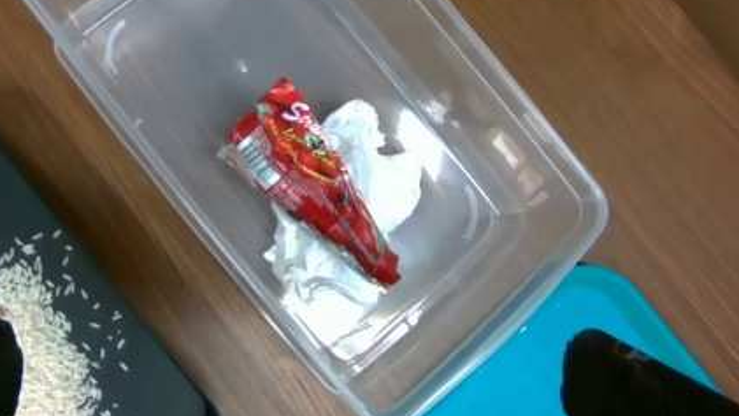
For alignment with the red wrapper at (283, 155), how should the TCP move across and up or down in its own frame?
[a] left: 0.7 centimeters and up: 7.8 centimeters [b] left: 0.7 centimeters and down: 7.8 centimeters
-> [b] left: 0.7 centimeters and down: 7.8 centimeters
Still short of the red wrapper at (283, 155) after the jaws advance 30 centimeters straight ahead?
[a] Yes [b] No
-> [b] No
